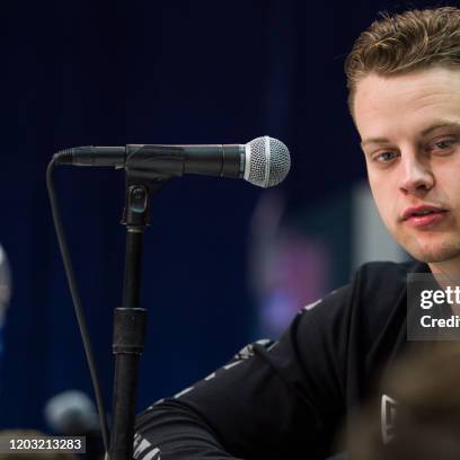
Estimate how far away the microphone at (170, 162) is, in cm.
348.4
